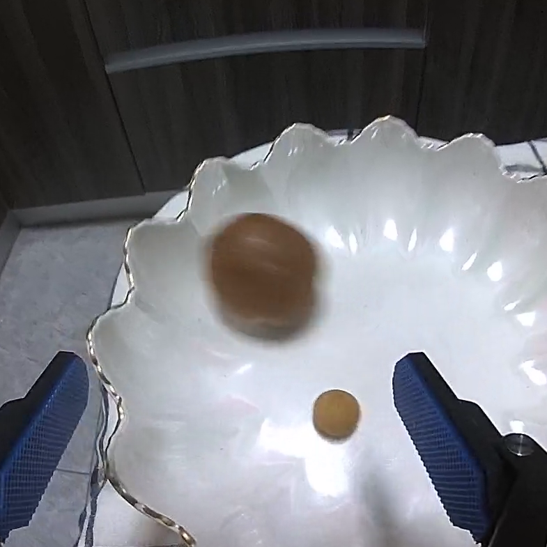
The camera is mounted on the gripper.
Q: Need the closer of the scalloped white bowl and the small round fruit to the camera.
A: The small round fruit.
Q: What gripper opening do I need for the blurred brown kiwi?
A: 6.2cm.
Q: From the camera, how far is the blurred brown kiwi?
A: 22.9cm.
